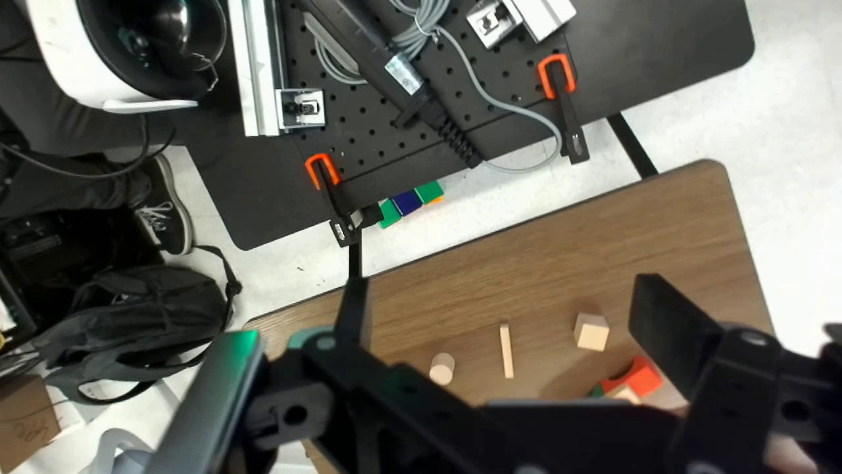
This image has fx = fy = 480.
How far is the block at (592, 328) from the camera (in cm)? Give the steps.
Physical size ≈ 4.2 cm
Endpoints: (588, 348), (595, 315)
Size in the image = √((595 − 588)² + (348 − 315)²) = 34 px
Distance from the camera = focal length × physical size ÷ size in the image = 480 × 4.2 ÷ 34 = 59.3 cm
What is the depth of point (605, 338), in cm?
56.7
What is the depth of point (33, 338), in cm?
111.8
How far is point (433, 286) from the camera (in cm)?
60.4
